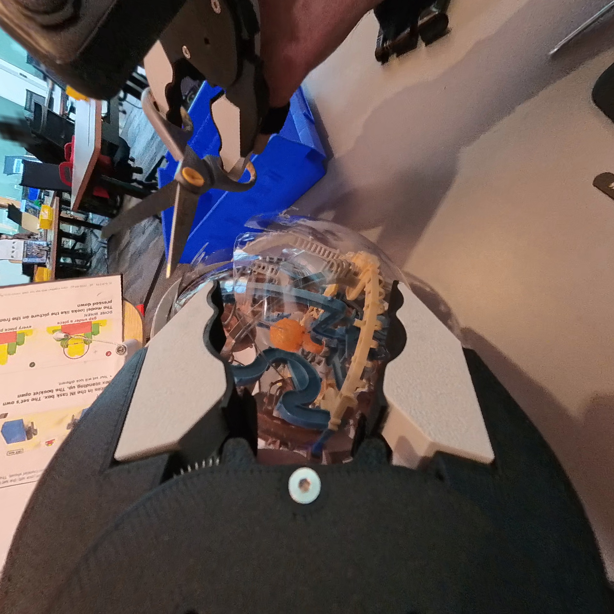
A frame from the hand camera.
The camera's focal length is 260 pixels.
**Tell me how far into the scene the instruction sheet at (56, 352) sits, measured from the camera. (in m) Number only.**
0.320

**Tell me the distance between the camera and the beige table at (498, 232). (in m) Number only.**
0.222

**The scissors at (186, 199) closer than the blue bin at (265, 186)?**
Yes

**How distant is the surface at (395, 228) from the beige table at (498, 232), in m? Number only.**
0.094

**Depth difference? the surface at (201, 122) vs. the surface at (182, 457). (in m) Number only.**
0.372

